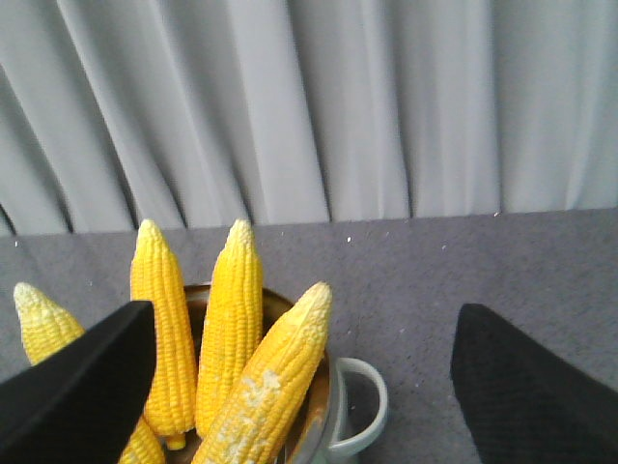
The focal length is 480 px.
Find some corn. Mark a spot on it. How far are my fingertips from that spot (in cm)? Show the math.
Where the fingertips would meet: at (309, 337), depth ≈ 12.0 cm
Corn: at (256, 416), depth ≈ 32.9 cm
Ahead = object depth - fingertip depth = 32.9 - 12.0 = 20.9 cm
Right of the fingertips ≈ -3.6 cm
Down from the fingertips ≈ 10.5 cm
Straight-line distance = √(ahead² + right² + down²) = √(20.9² + (-3.6)² + 10.5²) = 23.7 cm
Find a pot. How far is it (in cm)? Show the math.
Pixel: (316, 440)
Edge pixels: (302, 405), (374, 440)
Span in the image = √((374 - 302)² + (440 - 405)²) = 80 px
Real span ≈ 5.6 cm
Depth = focal length × real span / span in the image = 480 × 5.6 / 80 = 33.6 cm
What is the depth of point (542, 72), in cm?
60.8
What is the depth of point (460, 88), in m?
0.620
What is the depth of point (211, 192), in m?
0.760
